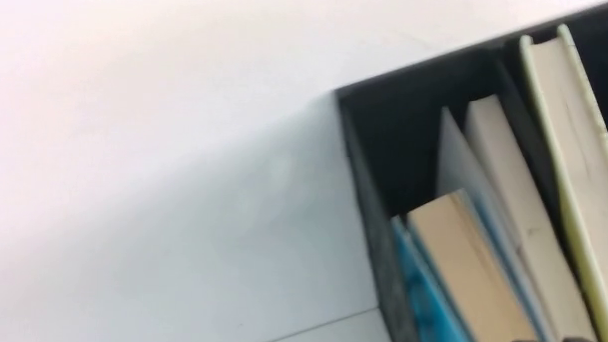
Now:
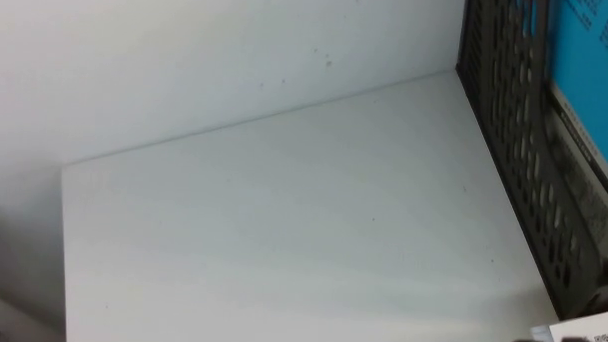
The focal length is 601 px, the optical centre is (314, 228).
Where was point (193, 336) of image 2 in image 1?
out of view
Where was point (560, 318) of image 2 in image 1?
out of view
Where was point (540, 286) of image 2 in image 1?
out of view
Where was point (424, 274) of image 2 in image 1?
out of view
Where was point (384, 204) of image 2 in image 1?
out of view
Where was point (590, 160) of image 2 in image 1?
out of view
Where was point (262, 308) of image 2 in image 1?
out of view
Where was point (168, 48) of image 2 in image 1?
[69, 338]
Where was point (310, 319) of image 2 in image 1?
out of view
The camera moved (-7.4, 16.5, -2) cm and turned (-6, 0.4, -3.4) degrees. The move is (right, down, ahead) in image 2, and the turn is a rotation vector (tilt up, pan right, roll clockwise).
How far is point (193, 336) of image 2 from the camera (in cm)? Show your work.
Same point in image 1: out of view, so can't triangulate
Estimated depth ≈ 50.2 cm
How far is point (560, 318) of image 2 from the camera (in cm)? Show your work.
Same point in image 1: out of view, so can't triangulate
Estimated depth ≈ 46.8 cm
